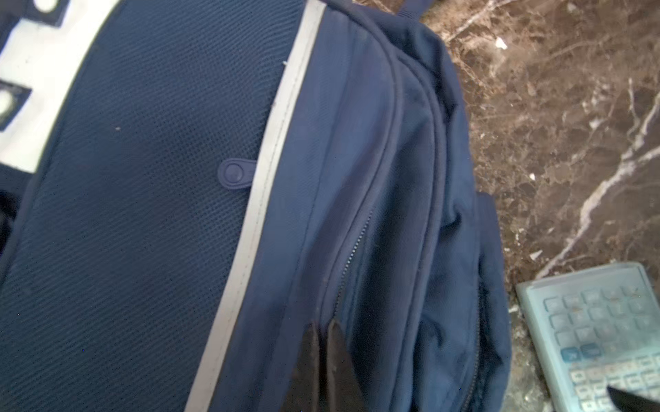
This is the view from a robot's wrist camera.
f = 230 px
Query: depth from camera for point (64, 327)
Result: ~98 mm
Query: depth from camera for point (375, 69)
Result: ~110 mm
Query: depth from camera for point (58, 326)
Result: ~98 mm
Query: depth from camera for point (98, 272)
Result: ~101 mm
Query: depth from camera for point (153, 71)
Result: ~110 mm
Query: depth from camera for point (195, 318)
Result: ~101 mm
